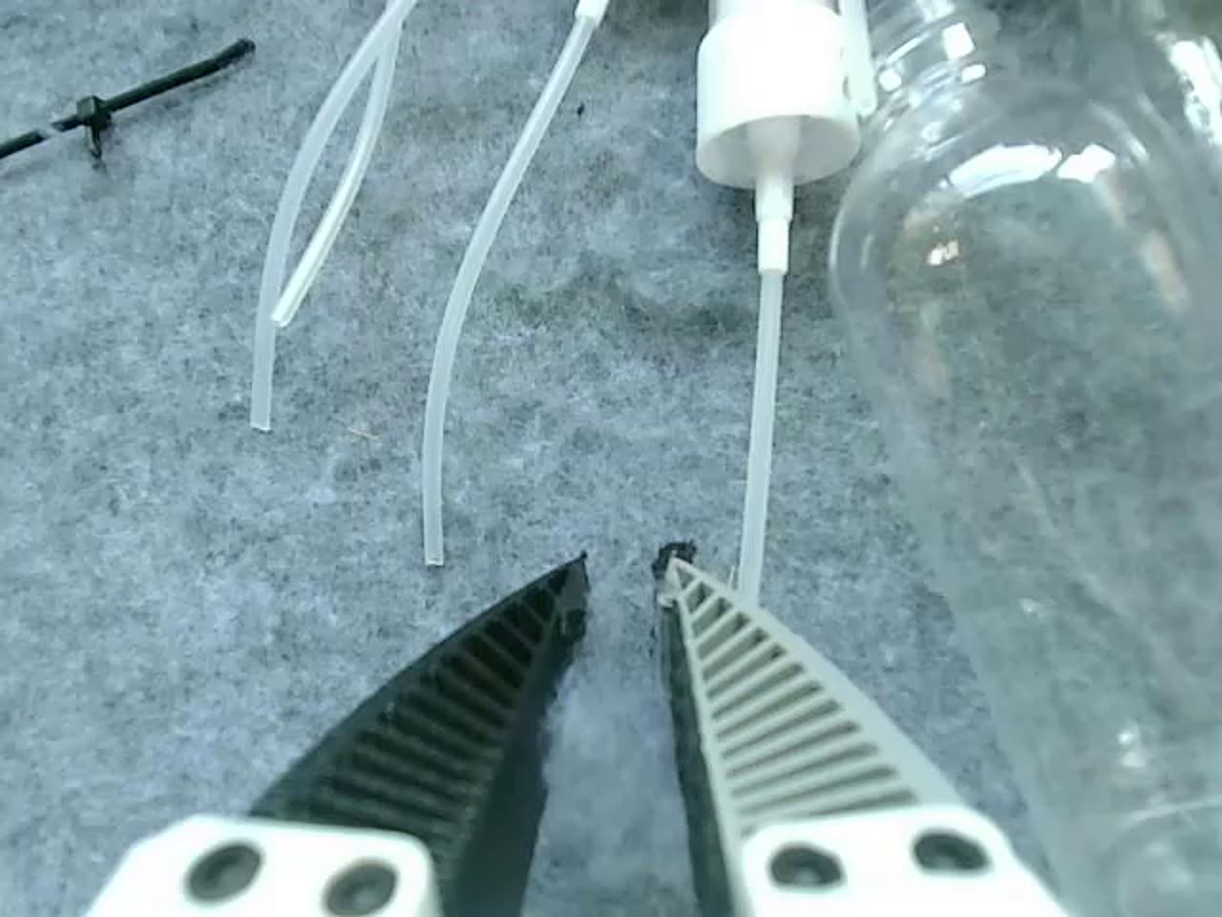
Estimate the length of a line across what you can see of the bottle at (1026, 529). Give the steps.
Physical span ≈ 10.8 cm
Edge pixels: (1026, 50), (1026, 795)
Span in pixels = 795 - 50 = 745 px
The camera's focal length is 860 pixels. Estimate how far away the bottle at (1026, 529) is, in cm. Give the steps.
Distance = focal length × physical span / span in pixels = 860 × 10.8 / 745 = 12.5 cm
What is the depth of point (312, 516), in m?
0.150
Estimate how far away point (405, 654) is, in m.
0.145
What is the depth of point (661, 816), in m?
0.134
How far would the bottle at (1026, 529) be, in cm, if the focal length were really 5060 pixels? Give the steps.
Distance = focal length × physical span / span in pixels = 5060 × 10.8 / 745 = 73.4 cm
